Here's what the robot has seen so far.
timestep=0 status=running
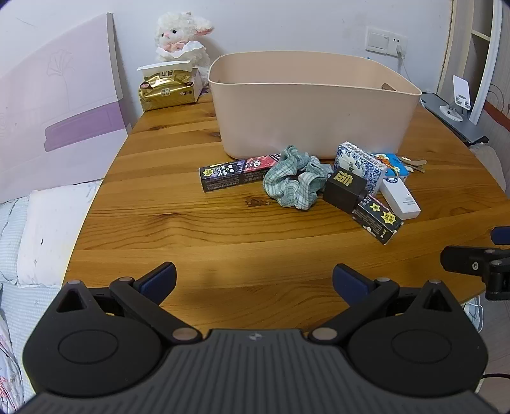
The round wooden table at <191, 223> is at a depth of 27 cm.
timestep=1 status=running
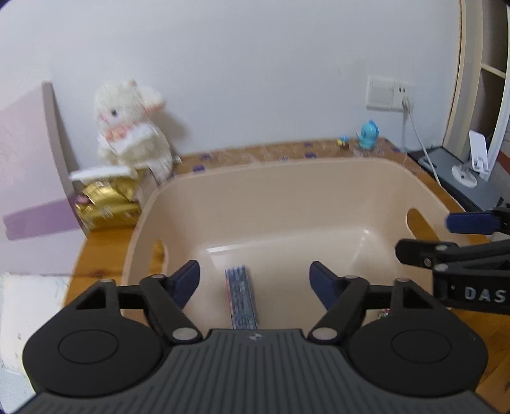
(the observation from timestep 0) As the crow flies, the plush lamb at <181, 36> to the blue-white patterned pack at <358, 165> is 54 cm.
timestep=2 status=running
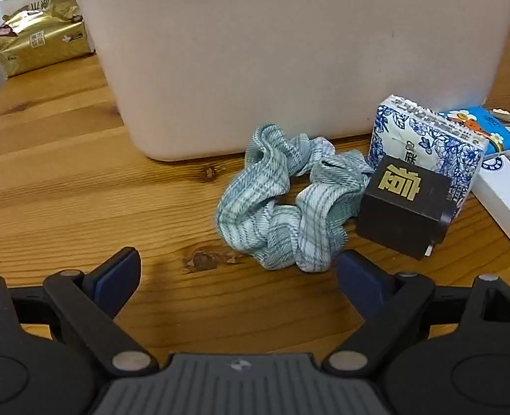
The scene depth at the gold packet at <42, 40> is 36 cm.
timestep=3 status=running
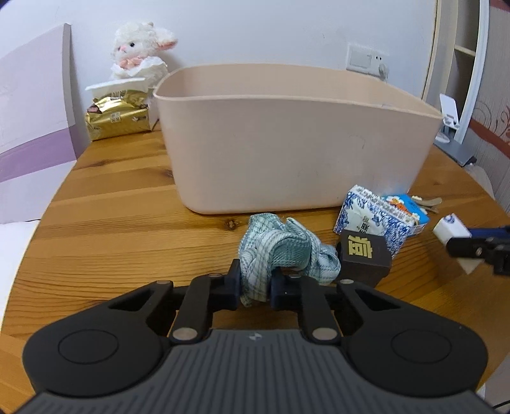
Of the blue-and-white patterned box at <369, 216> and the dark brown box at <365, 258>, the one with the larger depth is the blue-and-white patterned box.
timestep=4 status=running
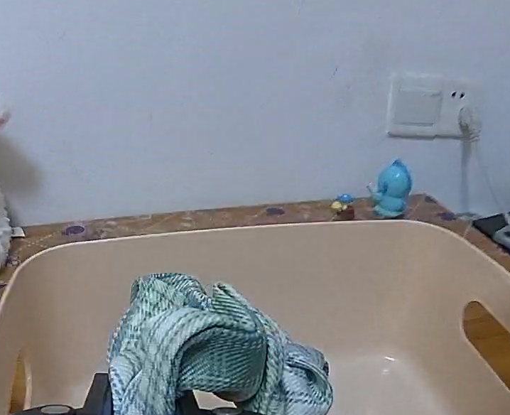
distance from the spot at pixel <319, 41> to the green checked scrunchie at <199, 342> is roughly 60 cm
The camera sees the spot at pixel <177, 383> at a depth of 12 cm.
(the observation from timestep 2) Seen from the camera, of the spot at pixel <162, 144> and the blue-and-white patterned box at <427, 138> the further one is the spot at pixel <162, 144>.
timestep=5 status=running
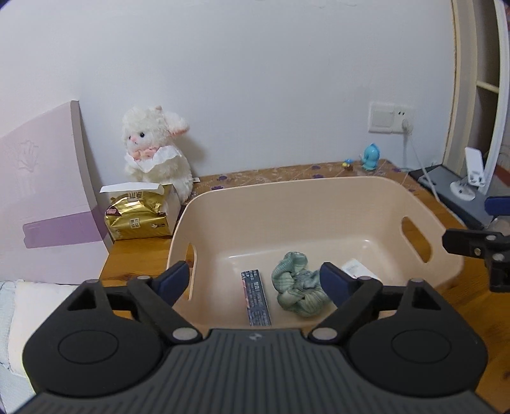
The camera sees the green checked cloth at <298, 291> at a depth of 27 cm.
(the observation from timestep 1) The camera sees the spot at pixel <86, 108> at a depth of 43 cm.
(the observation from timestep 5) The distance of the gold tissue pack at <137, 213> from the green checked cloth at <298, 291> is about 32 cm.
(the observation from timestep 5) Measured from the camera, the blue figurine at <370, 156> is 59 cm away.
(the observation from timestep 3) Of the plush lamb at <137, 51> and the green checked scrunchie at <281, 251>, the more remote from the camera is the plush lamb.
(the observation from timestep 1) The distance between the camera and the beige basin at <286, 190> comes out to 29 cm.
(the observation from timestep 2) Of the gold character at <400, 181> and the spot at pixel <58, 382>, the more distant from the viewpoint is the gold character at <400, 181>.
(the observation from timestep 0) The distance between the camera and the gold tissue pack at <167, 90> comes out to 46 cm.
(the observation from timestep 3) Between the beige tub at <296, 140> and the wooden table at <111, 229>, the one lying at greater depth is the wooden table.
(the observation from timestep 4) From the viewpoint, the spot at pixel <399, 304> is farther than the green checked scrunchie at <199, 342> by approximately 28 cm.
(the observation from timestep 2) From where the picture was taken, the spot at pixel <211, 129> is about 21 cm away.
